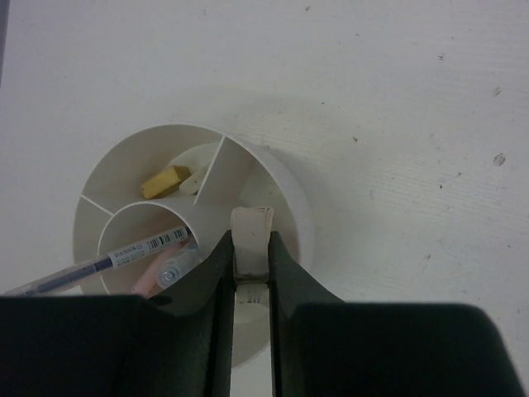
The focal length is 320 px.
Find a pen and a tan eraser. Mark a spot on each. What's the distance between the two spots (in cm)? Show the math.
Pen: pixel (100, 266), depth: about 16.4 cm
Tan eraser: pixel (164, 182), depth: about 23.4 cm
Difference in the image plane: about 4.8 cm
Depth difference = 23.4 - 16.4 = 7.0 cm
Straight-line distance = sqrt(difference in the image plane^2 + depth difference^2) = sqrt(4.8^2 + 7.0^2) = 8.5 cm
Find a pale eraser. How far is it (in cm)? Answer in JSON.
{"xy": [251, 224], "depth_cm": 13.2}
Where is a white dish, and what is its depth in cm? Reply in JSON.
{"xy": [290, 198], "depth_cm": 17.6}
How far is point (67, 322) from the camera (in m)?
0.037
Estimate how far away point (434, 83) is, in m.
0.228
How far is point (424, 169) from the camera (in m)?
0.232
